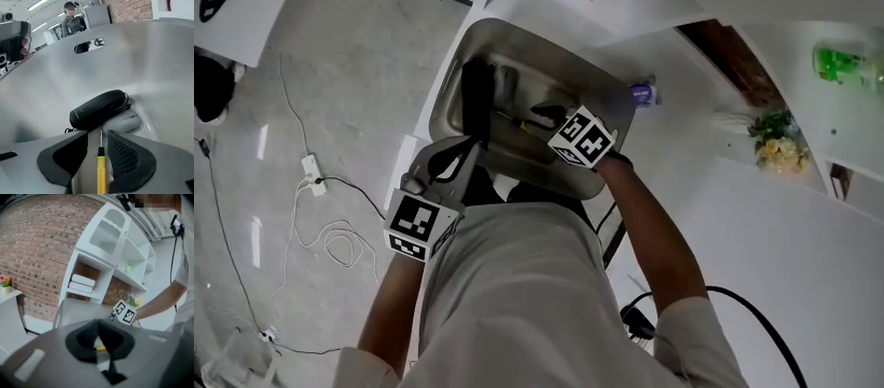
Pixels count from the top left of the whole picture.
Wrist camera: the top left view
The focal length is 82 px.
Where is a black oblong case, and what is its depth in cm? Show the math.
Location: (97, 107)
Edge pixels: (92, 98), (105, 120)
Span in pixels = sqrt((105 - 92)**2 + (120 - 98)**2) = 26 px
True span ~ 7.6 cm
Depth = focal length * true span / span in pixels = 82 * 7.6 / 26 = 24.0 cm
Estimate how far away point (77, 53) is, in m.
0.205
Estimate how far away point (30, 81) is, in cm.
14.1
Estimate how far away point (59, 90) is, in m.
0.234
